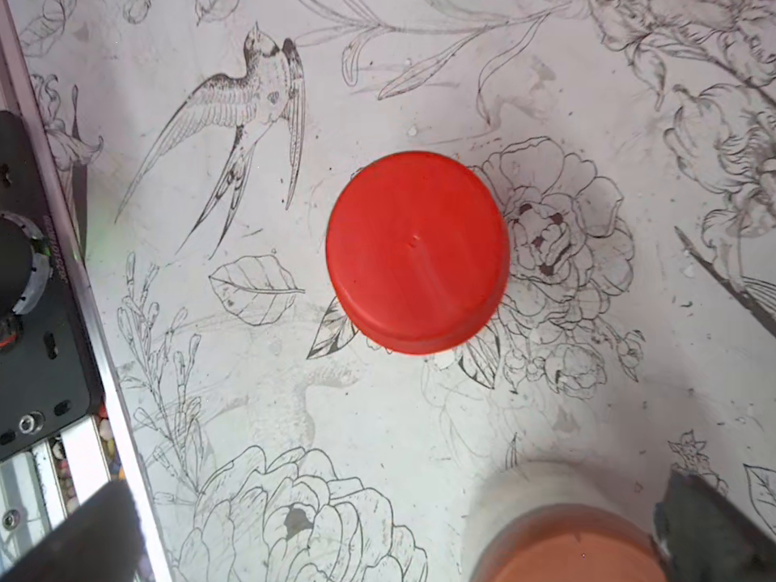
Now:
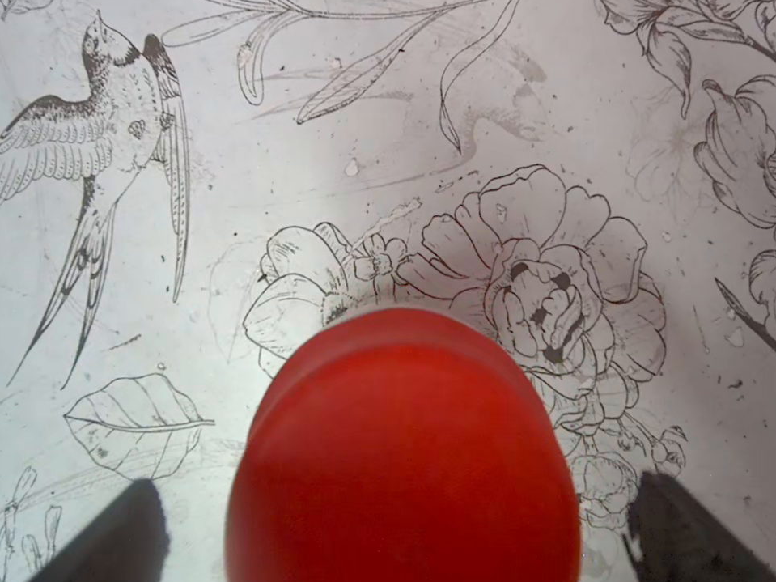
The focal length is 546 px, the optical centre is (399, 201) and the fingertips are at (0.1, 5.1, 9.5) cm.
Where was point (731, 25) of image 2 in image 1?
[698, 47]
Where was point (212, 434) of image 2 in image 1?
[302, 299]
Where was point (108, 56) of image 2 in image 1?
[260, 50]
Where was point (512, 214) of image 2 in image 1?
[523, 169]
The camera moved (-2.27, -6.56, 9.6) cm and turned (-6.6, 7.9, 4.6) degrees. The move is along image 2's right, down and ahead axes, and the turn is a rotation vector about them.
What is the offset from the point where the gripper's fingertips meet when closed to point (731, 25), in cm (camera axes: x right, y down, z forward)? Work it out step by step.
Match in image 1: (698, 47)
Lens distortion: small
With the camera's turn undone = (698, 47) rotated by (6.6, -7.9, -4.6) degrees = (601, -32)
Disparity in x = 601 - 731 = -130 px
Pixels from centre = 601 - 399 = 202 px
Depth = (focal length * move right - pixels from centre * move ahead) / disparity = (546 * (-2.27) - 202 * 9.6) / (-130) = (-1239.42 - 1939.2) / (-130) = -3178.62 / (-130) = 24.5 cm
Right of the camera: about 14.9 cm
Down from the camera: about -7.3 cm
Offset = (right, down, depth) - fingertips = (14.9, -7.3, 24.5) - (0.1, 5.1, 9.5) = (14.8, -12.4, 15.0) cm
Between the fingers? no
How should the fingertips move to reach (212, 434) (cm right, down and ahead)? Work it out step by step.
Match in image 1: (302, 299)
Lens distortion: small
With the camera's turn undone = (302, 299) rotated by (6.6, -7.9, -4.6) degrees = (230, 248)
Disparity in y = 248 - 434 = -186 px
Pixels from centre = 248 - 201 = 47 px
Depth = (focal length * move down - pixels from centre * move ahead) / disparity = (546 * (-6.56) - 47 * 9.6) / (-186) = (-3581.76 - 451.2) / (-186) = -4032.96 / (-186) = 21.7 cm
Right of the camera: about -7.4 cm
Down from the camera: about 8.6 cm
Offset = (right, down, depth) - fingertips = (-7.4, 8.6, 21.7) - (0.1, 5.1, 9.5) = (-7.5, 3.5, 12.2) cm
Between the fingers? no
